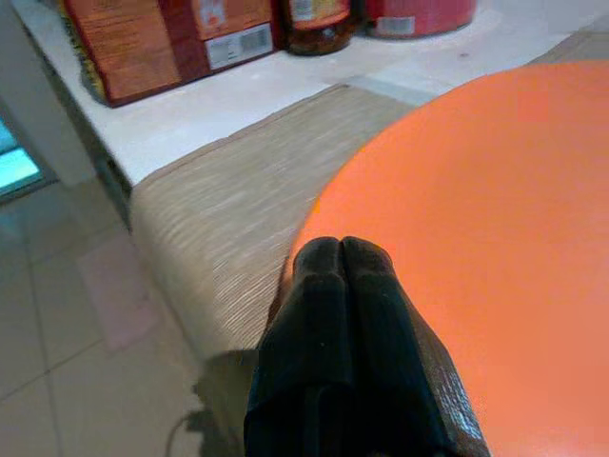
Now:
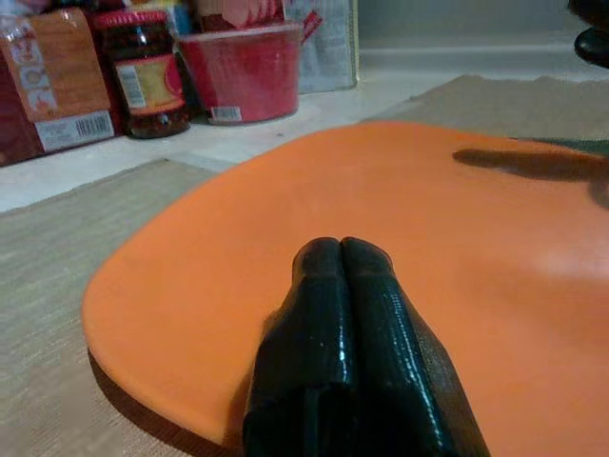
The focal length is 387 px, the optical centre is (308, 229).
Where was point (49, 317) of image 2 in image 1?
hidden
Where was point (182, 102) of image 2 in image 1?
[348, 12]
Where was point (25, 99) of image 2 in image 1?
[198, 15]
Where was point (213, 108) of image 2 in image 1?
[381, 18]
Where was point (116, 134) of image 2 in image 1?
[275, 49]
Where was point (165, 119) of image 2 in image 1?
[330, 33]
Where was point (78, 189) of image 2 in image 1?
[268, 119]
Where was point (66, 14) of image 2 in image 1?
out of view
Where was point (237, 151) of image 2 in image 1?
[422, 76]
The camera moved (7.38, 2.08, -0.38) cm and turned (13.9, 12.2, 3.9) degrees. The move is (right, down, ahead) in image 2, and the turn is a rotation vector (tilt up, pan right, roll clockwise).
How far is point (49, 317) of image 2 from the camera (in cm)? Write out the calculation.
In image 1: hidden, so can't triangulate
Estimated depth ≈ 14.5 cm
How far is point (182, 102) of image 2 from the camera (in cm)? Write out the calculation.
In image 1: (348, 12)
Lens distortion: small
Corrected for the turn = (348, 12) rotated by (-13.9, -12.2, -3.9) degrees = (255, 123)
Parallax in x = 255 - 182 = 73 px
Pixels from centre = 255 - 308 = -53 px
Depth = (focal length · move right - pixels from centre · move ahead) / parallax = (387 · 7.38 - (-53) · (-0.38)) / 73 = (2856.06 - 20.14) / 73 = 2835.92 / 73 = 38.8 cm
